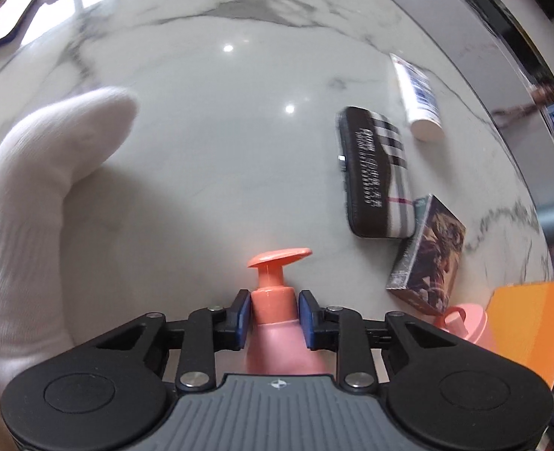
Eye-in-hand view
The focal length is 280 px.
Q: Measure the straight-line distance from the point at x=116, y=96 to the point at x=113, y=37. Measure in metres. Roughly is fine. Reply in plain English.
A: distance from the point at x=116, y=96 to the point at x=113, y=37 is roughly 0.13m
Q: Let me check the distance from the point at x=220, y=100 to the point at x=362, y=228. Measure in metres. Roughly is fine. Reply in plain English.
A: In the real scene, the point at x=220, y=100 and the point at x=362, y=228 are separated by 0.13m, point to point.
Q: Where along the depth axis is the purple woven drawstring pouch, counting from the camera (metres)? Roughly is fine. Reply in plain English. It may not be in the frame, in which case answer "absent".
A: absent
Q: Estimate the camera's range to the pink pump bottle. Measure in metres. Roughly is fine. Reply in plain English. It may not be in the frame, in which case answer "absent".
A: Along the camera's viewing axis, the pink pump bottle is 0.13m out.
